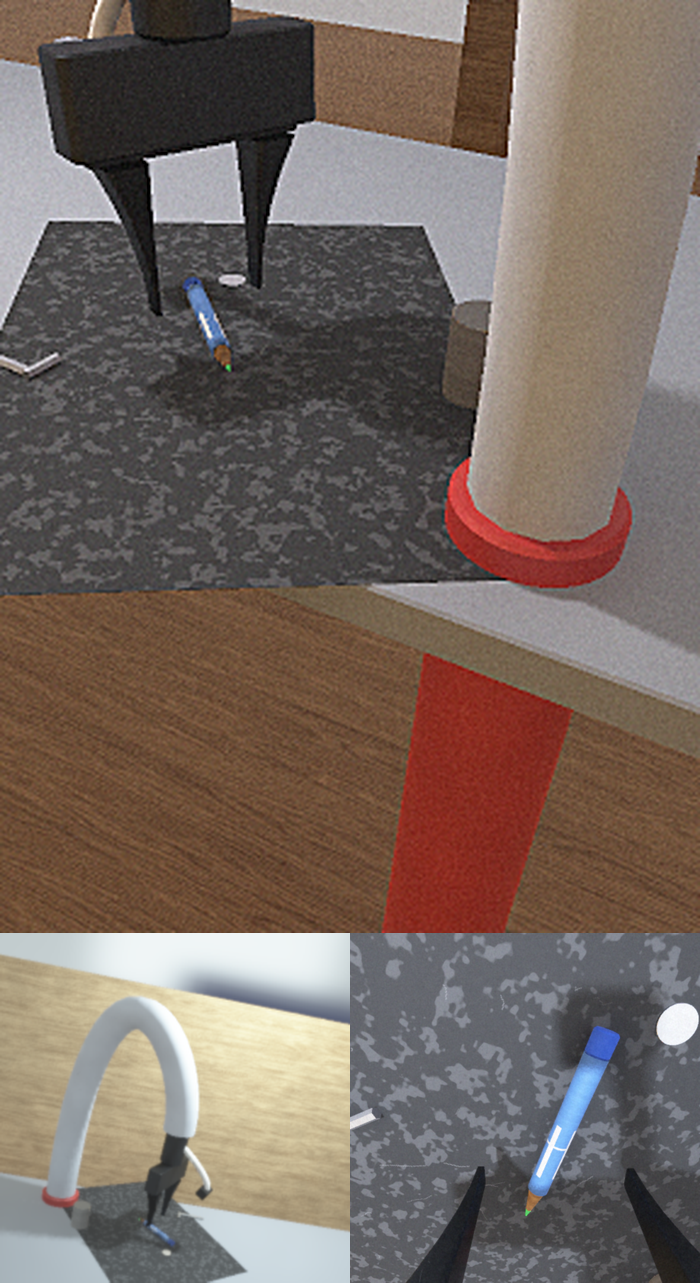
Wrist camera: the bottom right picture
How far from the camera would you say the marker seen at x=572, y=1111 is? Roughly is fine. Approx. 13 centimetres.
In this picture, how far from the camera is the coin seen at x=677, y=1023? Roughly is fine. Approx. 12 centimetres.
Say which is more distant from the camera: the spot at pixel x=405, y=1113 or the spot at pixel x=588, y=1273. The spot at pixel x=588, y=1273.
The spot at pixel x=613, y=1169 and the spot at pixel x=599, y=980: which is further from the camera? The spot at pixel x=613, y=1169.
In this photo, does the spot at pixel x=388, y=1073 lie less than 7 centimetres from the point the shot was taken from? Write 1 for yes and 0 for no. 0
In this picture, how far from the camera is the spot at pixel x=517, y=1018? Roughly is fine. Approx. 12 centimetres.
Where along the depth axis is the spot at pixel x=641, y=1245, counting from the camera? Roughly is fine. Approx. 20 centimetres.
